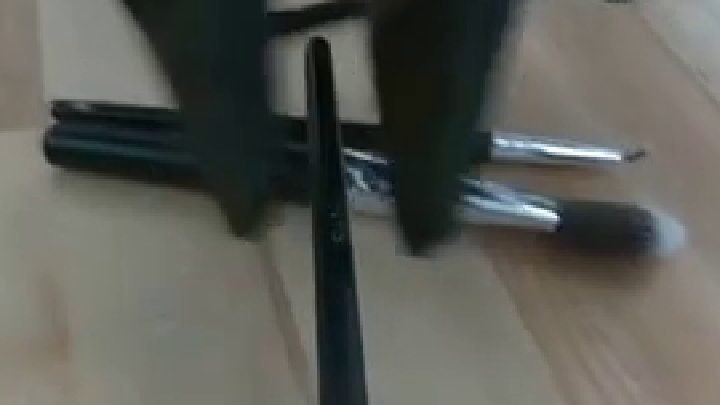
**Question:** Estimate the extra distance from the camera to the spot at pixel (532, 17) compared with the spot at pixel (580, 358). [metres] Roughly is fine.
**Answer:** 0.09

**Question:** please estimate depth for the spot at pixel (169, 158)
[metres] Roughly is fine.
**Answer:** 0.19

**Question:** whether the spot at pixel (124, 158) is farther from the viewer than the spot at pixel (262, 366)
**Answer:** Yes

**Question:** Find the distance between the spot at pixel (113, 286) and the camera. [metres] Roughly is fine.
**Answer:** 0.17

